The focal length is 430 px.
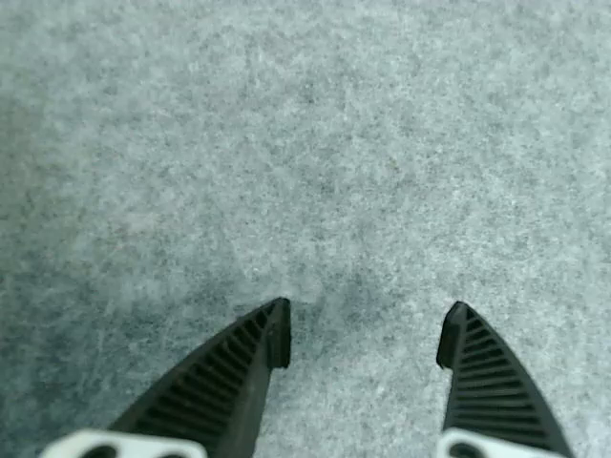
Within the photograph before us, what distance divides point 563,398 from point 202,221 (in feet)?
0.45

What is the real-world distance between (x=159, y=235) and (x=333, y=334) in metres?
0.06

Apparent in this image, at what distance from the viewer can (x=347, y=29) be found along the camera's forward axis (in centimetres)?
17.0

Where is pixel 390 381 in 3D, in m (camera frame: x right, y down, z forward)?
(0.024, 0.049, 0.139)

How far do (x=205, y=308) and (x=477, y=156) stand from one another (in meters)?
0.12

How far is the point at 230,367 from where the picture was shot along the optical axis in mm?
94

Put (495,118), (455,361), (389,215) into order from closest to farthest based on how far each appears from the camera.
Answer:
(455,361) < (389,215) < (495,118)

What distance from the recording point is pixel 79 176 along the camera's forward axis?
135mm

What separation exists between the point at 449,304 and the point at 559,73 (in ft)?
0.38

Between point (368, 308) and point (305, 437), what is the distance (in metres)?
0.04

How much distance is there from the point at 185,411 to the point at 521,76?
0.18 meters

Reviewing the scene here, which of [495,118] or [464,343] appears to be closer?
[464,343]

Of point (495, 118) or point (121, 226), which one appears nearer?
point (121, 226)

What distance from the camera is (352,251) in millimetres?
147

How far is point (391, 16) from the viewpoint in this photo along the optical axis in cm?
17.6

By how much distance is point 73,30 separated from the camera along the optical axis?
0.481 feet

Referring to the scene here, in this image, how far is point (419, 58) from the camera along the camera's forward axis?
173 millimetres

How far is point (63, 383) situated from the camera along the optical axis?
0.397 ft

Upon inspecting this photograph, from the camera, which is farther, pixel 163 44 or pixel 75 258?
pixel 163 44

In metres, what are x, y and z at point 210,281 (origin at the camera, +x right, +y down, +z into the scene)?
(-0.033, 0.017, 0.136)

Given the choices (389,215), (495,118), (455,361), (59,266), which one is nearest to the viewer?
(455,361)

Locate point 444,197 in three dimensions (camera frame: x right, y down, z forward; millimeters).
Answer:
(47, -12, 158)

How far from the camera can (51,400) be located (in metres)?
0.12
